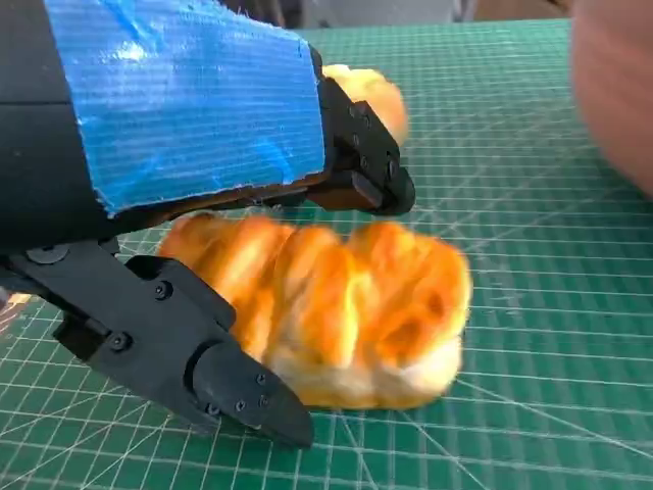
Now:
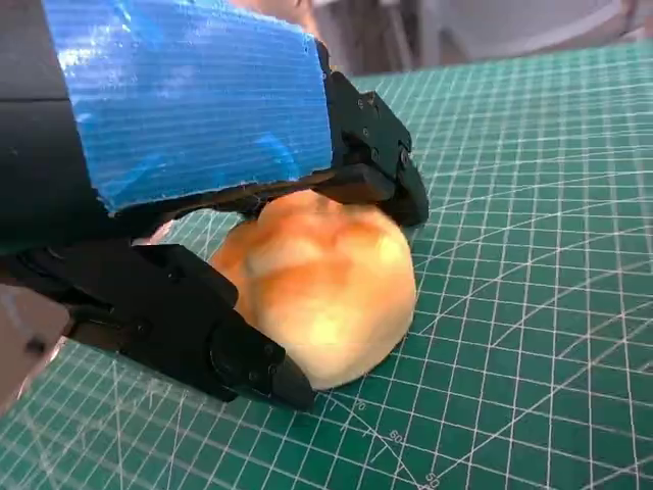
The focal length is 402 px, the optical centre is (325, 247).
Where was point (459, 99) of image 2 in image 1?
[383, 43]
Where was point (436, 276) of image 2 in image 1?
hidden
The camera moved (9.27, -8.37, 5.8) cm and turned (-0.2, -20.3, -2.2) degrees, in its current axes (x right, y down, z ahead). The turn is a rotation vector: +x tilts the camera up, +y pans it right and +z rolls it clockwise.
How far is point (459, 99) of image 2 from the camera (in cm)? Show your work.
Match in image 1: (383, 43)
Lens distortion: small
With the camera's turn undone = (383, 43) rotated by (0.2, 20.3, 2.2) degrees = (553, 20)
Disparity in x = 553 - 459 = 94 px
Pixels from centre = 553 - 325 = 228 px
Depth = (focal length * move right - pixels from centre * move ahead) / disparity = (402 * 9.27 - 228 * 5.8) / 94 = (3726.54 - 1322.4) / 94 = 2404.14 / 94 = 25.6 cm
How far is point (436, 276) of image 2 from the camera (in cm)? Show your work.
Match in image 1: hidden, so can't triangulate
Estimated depth ≈ 16.1 cm
